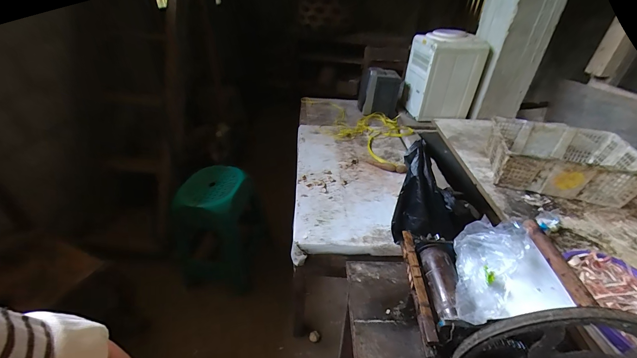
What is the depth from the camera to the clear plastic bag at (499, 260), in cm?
47.2
